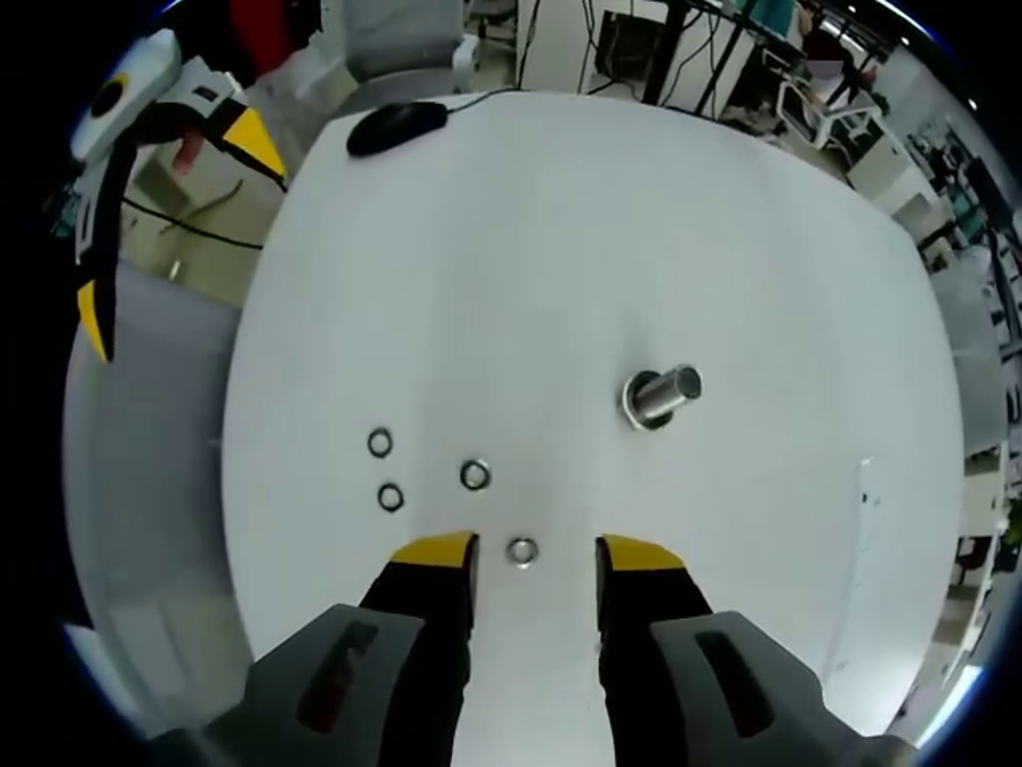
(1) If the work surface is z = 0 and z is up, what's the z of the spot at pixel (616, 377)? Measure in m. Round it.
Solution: Around 0.00 m
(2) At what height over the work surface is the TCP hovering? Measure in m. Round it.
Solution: Around 0.07 m
